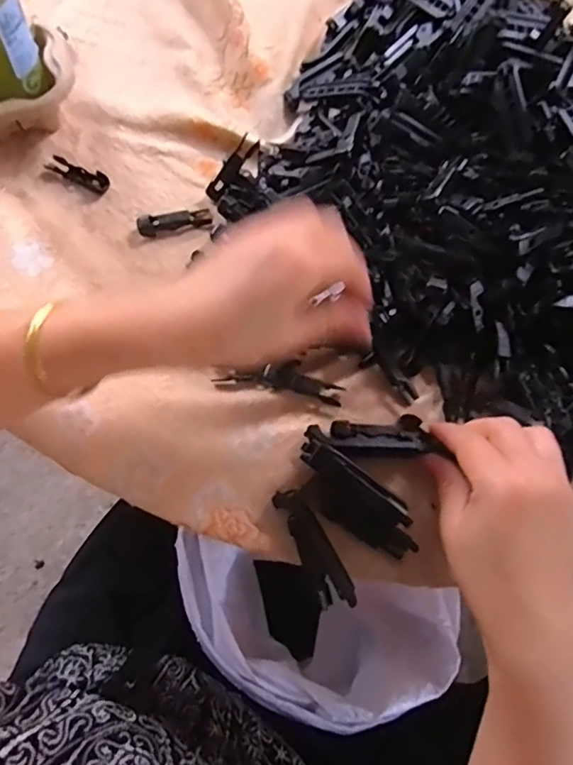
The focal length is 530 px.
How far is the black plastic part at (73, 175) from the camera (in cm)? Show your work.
Edge pixels: (52, 157), (109, 185)
Actual span ≈ 5.2 cm
Span in pixels = √((109 − 52)² + (185 − 157)²) = 64 px
Distance from the camera = focal length × actual span ÷ span in pixels = 530 × 5.2 ÷ 64 = 43.1 cm
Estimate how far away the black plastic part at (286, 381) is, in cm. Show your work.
Edge pixels: (212, 380), (340, 401)
Actual span ≈ 8.8 cm
Span in pixels = √((340 − 212)² + (401 − 380)²) = 130 px
Distance from the camera = focal length × actual span ÷ span in pixels = 530 × 8.8 ÷ 130 = 35.9 cm
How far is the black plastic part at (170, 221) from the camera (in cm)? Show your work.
Edge pixels: (136, 227), (212, 218)
Actual span ≈ 5.9 cm
Span in pixels = √((212 − 136)² + (227 − 218)²) = 77 px
Distance from the camera = focal length × actual span ÷ span in pixels = 530 × 5.9 ÷ 77 = 40.6 cm
